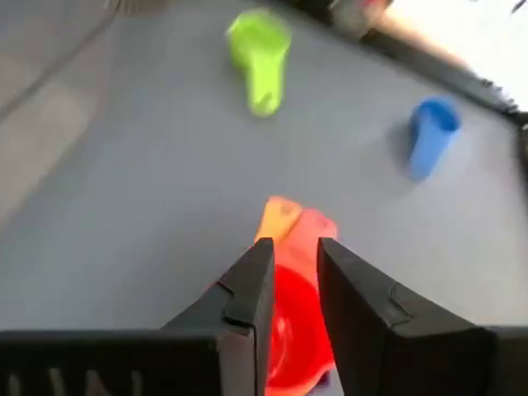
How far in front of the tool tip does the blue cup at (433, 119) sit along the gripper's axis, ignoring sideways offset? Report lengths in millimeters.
367
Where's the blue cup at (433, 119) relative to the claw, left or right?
right
